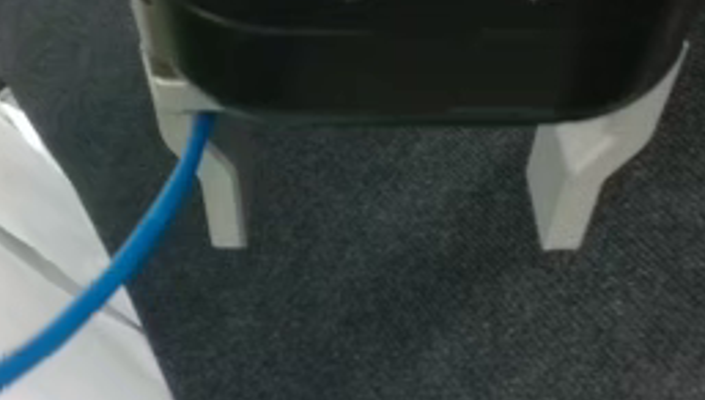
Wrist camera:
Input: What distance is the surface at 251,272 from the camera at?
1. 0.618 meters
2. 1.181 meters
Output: 1. 0.618 meters
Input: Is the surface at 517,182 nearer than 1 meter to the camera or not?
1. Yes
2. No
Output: 1. Yes
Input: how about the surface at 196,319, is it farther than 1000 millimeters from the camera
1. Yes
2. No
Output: 2. No
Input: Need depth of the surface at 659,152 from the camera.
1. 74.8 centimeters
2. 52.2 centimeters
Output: 2. 52.2 centimeters
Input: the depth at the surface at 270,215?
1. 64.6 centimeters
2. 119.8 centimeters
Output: 1. 64.6 centimeters
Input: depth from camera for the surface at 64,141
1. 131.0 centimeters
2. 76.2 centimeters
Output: 2. 76.2 centimeters
